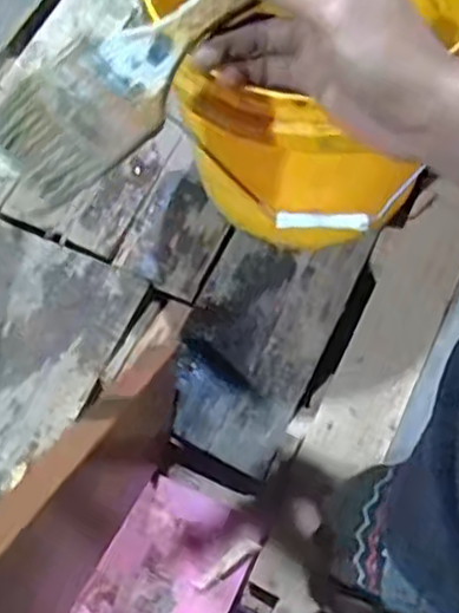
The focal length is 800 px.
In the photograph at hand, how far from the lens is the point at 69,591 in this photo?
2.162 feet

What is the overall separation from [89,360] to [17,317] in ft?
0.27

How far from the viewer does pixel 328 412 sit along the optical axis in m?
0.70

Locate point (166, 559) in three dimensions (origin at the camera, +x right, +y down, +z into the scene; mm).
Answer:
(-49, 201, 663)

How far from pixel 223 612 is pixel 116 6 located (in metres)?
0.65

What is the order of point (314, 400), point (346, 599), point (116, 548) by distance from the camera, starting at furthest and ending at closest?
1. point (314, 400)
2. point (116, 548)
3. point (346, 599)

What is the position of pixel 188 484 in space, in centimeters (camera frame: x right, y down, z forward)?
(-3.4, 14.8, 68.8)

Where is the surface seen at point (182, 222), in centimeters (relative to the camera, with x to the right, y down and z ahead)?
(-4.6, -8.4, 79.1)

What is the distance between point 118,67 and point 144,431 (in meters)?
0.38

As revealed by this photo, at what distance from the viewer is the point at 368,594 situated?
585 mm

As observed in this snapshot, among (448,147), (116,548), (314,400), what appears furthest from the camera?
(314,400)

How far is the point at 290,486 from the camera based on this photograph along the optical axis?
678 mm

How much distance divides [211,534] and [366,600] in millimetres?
138

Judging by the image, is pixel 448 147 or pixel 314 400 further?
pixel 314 400

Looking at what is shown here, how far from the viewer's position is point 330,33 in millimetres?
373

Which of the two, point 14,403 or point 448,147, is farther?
point 14,403

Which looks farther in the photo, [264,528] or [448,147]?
[264,528]

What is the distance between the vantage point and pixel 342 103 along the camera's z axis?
0.40 m

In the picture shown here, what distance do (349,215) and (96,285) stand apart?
0.856 feet

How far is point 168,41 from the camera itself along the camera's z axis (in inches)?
15.99

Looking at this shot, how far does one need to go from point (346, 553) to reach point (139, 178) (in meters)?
0.41

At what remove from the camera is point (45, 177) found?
433 mm

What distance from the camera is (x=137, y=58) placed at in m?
0.41
